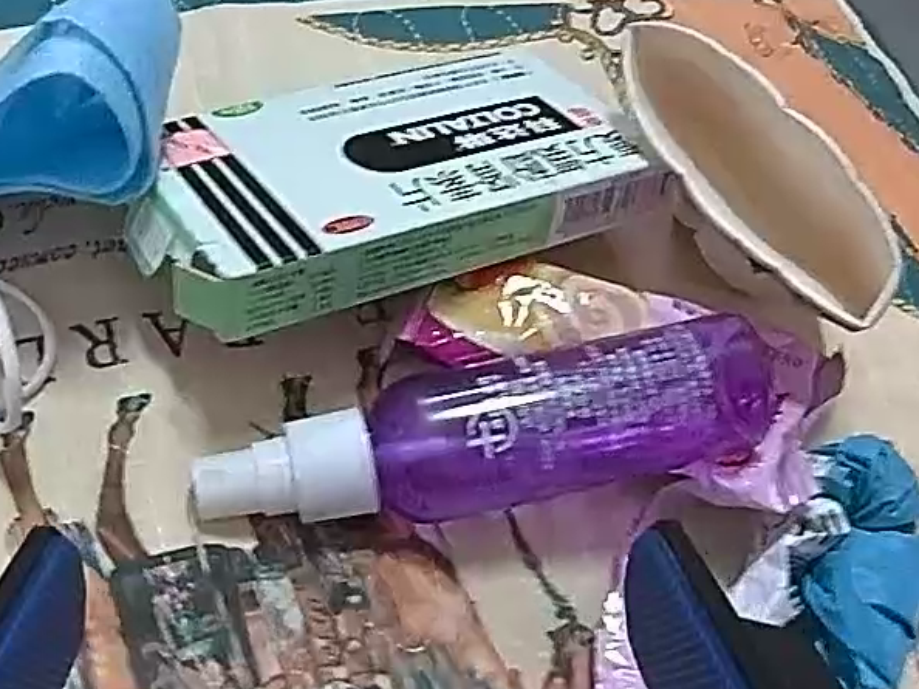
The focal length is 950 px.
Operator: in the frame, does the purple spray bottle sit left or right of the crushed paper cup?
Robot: Left.
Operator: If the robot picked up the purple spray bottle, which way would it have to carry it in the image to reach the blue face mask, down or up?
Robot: Up.
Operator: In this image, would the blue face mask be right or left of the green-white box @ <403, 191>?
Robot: Left.
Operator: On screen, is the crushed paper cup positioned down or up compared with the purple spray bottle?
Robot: Up.
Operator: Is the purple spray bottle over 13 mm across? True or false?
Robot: True.
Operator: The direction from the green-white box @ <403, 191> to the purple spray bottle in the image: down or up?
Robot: Down.
